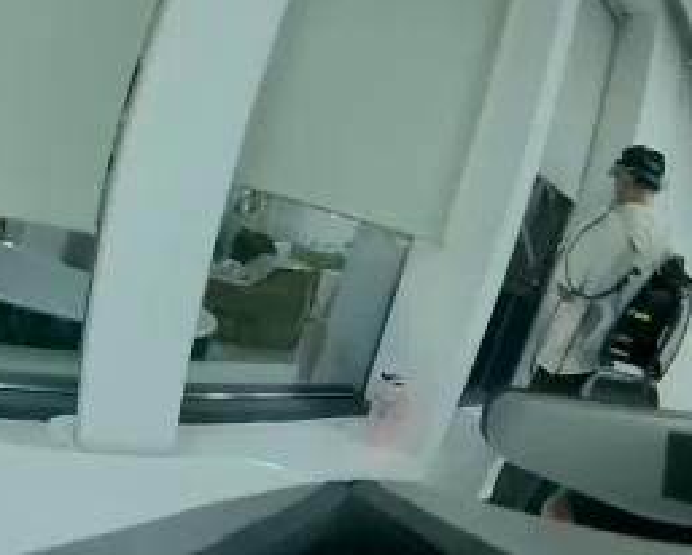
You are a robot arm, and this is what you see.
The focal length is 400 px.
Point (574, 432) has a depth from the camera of 11 centimetres.
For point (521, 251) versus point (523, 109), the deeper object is point (521, 251).
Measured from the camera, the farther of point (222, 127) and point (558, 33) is point (558, 33).
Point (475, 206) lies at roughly 128 centimetres from the camera.
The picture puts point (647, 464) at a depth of 9 centimetres.
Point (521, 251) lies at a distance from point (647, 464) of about 191 centimetres.
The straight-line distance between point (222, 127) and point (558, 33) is 113 centimetres.
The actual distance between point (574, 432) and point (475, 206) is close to 125 centimetres.
